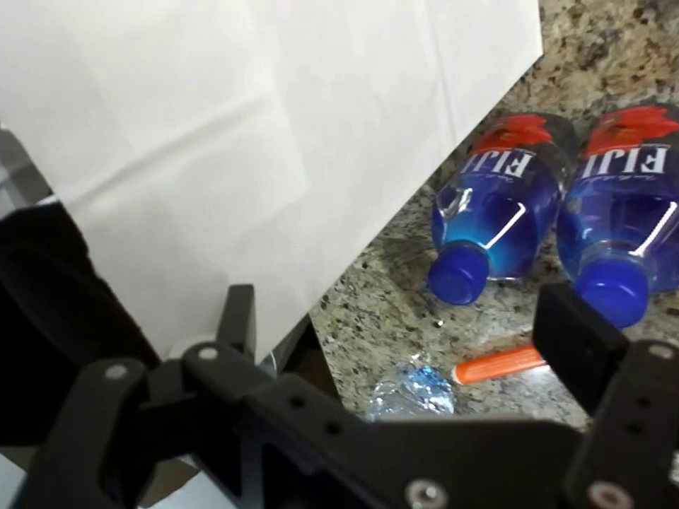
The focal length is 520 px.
What is the true 3D distance from the orange pen at pixel 500,365 to the spot at 288,96?
approximately 11.0 in
Is the orange pen at pixel 500,365 more distant from the camera than 20 in?
no
What's the camera depth reading for the spot at 2,474?
approximately 118.7 in
Determine whether the spot at 438,227 is located at a distance greater than 20 in from the camera.
no
Give me the range from the camera to the spot at 477,71.
approximately 11.6 in
I'm trying to figure out if the spot at 515,300 or the spot at 288,96 is closer to the camera. Which?
the spot at 288,96
How far from the camera would you say the spot at 225,34 is?
approximately 6.0 in
